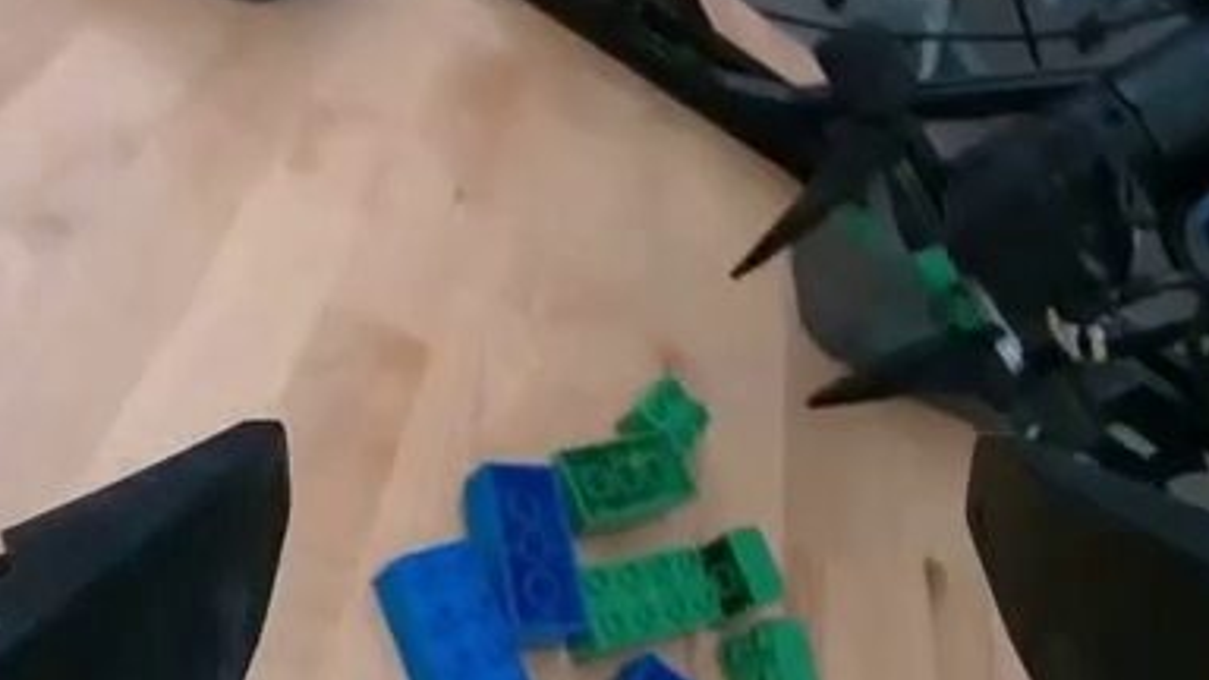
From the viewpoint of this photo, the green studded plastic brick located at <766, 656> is 39.6 centimeters away.
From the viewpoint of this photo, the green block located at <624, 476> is 41.6 centimeters away.
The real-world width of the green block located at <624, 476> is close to 3.5 centimeters.
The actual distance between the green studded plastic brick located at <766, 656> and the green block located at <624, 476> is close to 8.8 centimeters.
